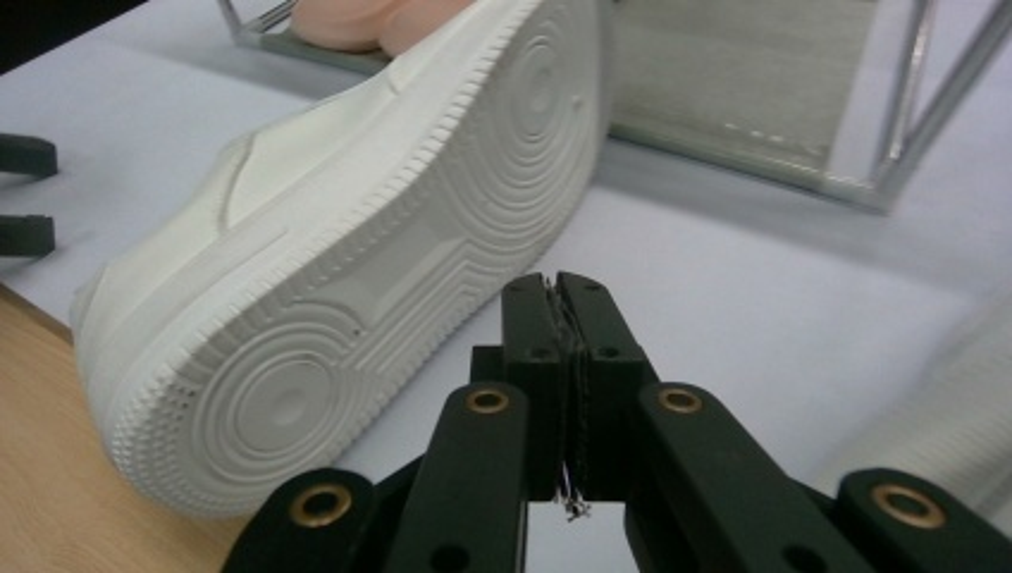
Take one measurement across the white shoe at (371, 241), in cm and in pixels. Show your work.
Real size ≈ 11.0 cm
Endpoints: (262, 129), (453, 326)
Size in pixels = √((453 − 262)² + (326 − 129)²) = 274 px
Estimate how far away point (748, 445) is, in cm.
6.1
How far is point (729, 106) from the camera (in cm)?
31.6
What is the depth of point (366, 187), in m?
0.174
